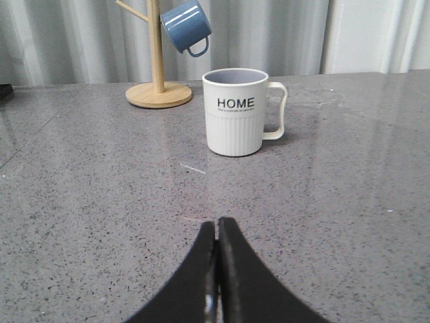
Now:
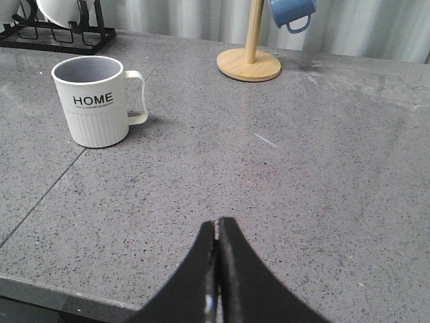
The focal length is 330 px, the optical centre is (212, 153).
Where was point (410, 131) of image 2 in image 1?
[320, 123]
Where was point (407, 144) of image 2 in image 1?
[320, 133]
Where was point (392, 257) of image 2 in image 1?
[331, 227]
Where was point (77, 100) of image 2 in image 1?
out of view
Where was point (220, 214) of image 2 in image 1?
[142, 228]
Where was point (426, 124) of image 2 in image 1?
[333, 115]
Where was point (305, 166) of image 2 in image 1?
[229, 167]
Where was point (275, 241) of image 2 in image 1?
hidden
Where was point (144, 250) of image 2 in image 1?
[48, 288]
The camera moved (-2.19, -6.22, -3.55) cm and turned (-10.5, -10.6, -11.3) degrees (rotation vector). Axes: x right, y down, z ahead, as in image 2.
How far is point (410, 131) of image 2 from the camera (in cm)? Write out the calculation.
Match in image 1: (320, 123)
Lens distortion: small
Without the rotation = (320, 123) rotated by (10.5, 10.6, 11.3) degrees = (408, 86)
Shift in y = 86 - 131 = -45 px
Pixels from centre = 86 - 153 = -67 px
Depth = (focal length × move down - pixels from centre × move ahead) / shift = (330 × (-6.22) - (-67) × (-3.55)) / (-45) = (-2052.6 - 237.85) / (-45) = -2290.45 / (-45) = 50.9 cm
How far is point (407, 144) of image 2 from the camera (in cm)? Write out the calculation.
Match in image 1: (320, 133)
Lens distortion: small
Without the rotation = (320, 133) rotated by (10.5, 10.6, 11.3) degrees = (405, 98)
Shift in y = 98 - 144 = -46 px
Pixels from centre = 98 - 153 = -55 px
Depth = (focal length × move down - pixels from centre × move ahead) / shift = (330 × (-6.22) - (-55) × (-3.55)) / (-46) = (-2052.6 - 195.25) / (-46) = -2247.85 / (-46) = 48.9 cm
